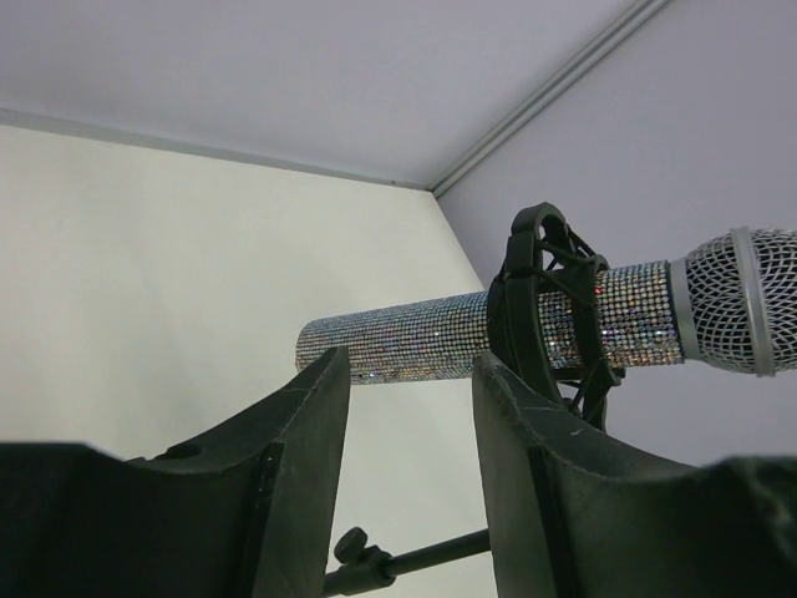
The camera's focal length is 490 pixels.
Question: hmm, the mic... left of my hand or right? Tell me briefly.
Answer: It's right for the mic.

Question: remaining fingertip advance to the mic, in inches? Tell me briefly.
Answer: It's 0.7 in.

